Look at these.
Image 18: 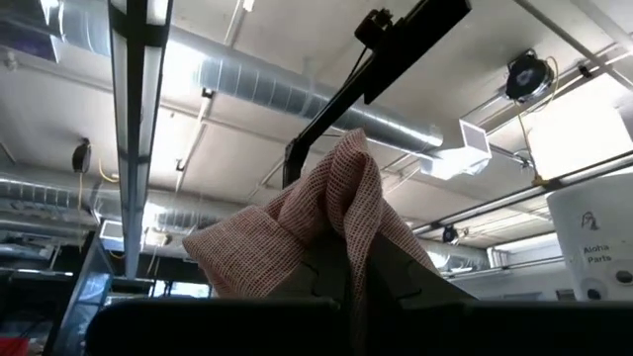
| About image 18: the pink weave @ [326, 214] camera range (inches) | 3.8 |
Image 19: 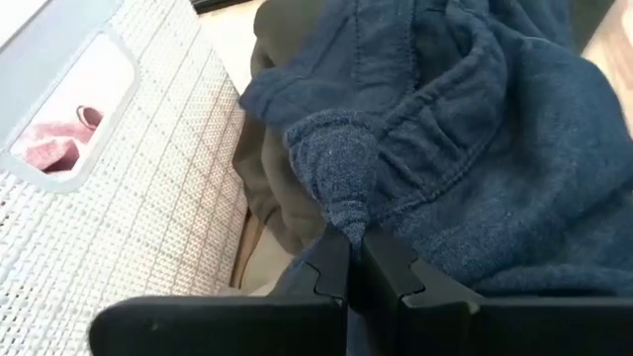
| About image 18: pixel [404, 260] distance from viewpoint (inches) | 3.0 |
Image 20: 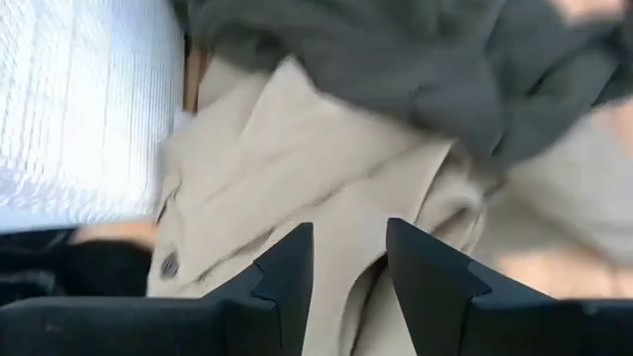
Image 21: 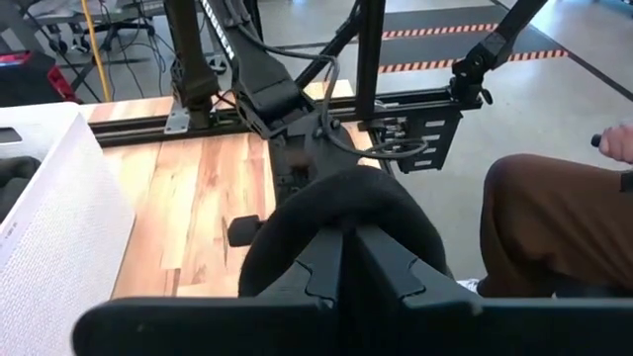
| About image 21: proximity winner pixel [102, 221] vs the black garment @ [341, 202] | black garment @ [341, 202] |
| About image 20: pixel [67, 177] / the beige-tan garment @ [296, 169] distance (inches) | 4.7 |
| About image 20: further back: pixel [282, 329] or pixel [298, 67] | pixel [298, 67] |
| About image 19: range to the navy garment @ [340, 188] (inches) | 4.0 |
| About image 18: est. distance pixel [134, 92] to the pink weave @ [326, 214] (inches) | 73.1 |
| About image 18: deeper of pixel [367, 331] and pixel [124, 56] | pixel [124, 56] |
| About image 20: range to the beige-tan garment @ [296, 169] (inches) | 7.6 |
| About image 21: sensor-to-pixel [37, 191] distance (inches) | 12.6 |
